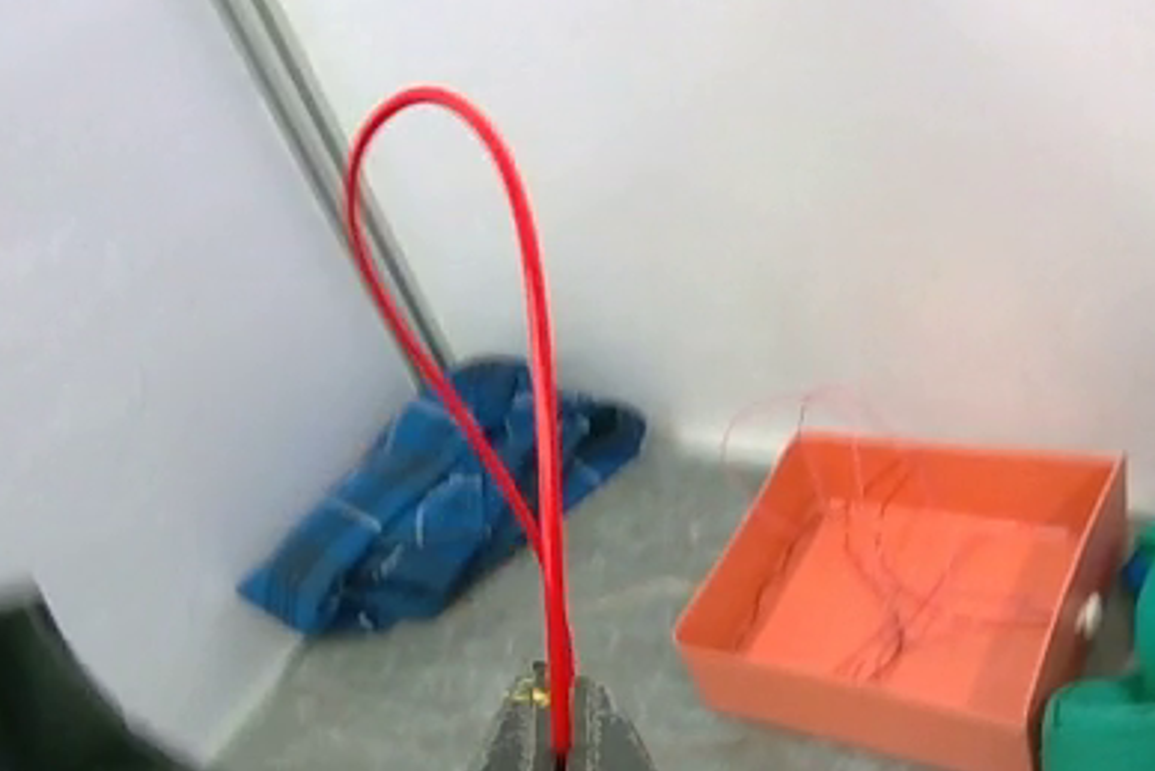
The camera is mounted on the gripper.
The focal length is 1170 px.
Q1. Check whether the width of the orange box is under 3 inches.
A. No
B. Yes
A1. A. No

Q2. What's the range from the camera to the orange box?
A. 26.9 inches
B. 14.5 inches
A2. A. 26.9 inches

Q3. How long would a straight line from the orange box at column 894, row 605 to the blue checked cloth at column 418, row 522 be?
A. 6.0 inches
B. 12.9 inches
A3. B. 12.9 inches

